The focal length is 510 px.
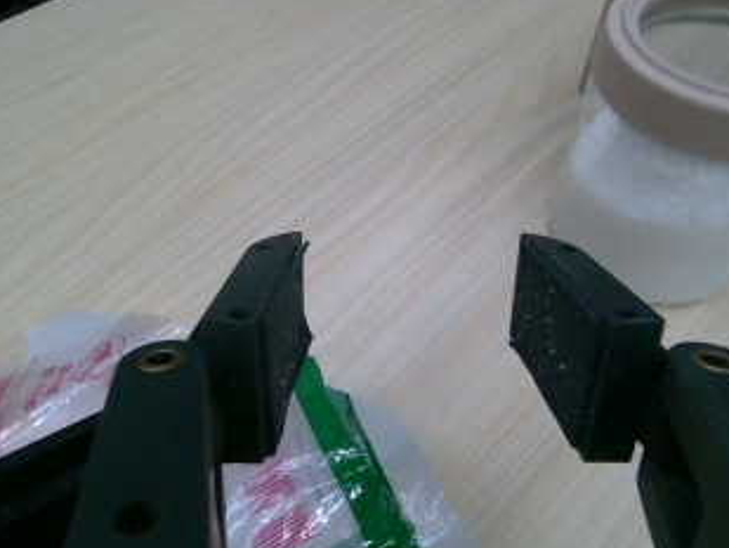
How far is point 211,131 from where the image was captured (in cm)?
28.6

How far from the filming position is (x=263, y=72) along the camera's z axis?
0.31 meters

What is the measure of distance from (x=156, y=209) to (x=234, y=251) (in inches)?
2.09

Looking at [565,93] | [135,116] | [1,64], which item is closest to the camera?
[565,93]

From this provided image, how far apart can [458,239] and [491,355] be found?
0.187 ft

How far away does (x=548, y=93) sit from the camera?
278 mm

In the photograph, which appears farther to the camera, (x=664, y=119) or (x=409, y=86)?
(x=409, y=86)

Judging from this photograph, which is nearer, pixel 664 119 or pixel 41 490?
pixel 41 490

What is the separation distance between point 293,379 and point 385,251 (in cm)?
13.7

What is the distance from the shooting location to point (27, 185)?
0.28m

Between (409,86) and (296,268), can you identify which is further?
(409,86)

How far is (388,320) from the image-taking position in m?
0.21

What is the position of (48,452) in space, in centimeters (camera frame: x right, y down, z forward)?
(-4.1, 2.3, 6.7)

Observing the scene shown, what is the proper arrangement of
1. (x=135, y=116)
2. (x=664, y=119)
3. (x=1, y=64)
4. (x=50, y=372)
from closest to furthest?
(x=664, y=119) → (x=50, y=372) → (x=135, y=116) → (x=1, y=64)

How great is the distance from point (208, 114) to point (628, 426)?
27.8 centimetres

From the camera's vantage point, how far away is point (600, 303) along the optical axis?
0.08 m

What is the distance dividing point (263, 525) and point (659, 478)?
0.10 metres

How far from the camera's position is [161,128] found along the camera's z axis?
29.2 cm

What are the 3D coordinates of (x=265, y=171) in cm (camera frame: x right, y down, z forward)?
(-5.1, -5.3, 26.4)

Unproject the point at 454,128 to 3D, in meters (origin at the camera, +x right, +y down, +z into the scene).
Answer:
(0.047, -0.077, 0.269)

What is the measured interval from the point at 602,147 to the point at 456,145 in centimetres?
10.2

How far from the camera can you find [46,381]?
0.16m

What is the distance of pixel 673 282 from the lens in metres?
0.18
